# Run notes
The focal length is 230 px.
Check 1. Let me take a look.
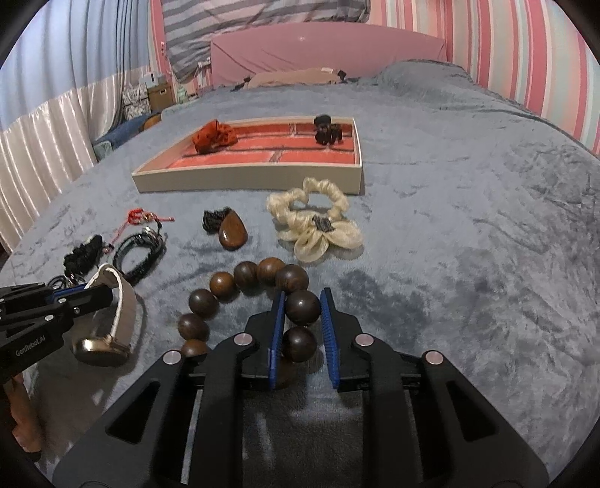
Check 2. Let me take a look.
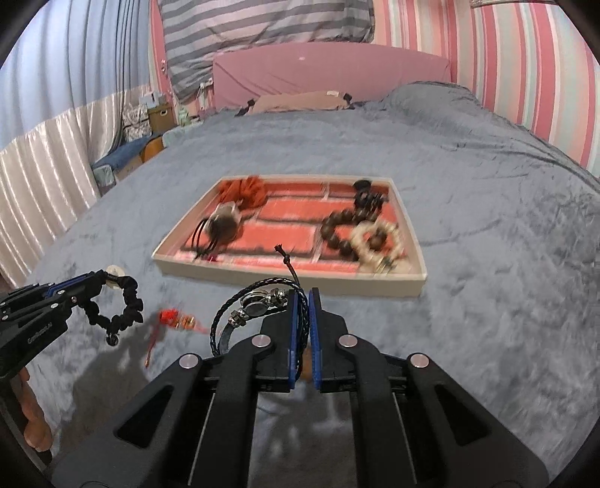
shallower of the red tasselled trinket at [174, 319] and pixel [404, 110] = The red tasselled trinket at [174, 319].
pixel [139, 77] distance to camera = 141.6 centimetres.
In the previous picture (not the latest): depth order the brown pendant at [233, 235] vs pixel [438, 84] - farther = Pixel [438, 84].
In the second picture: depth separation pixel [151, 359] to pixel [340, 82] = 127.6 centimetres.
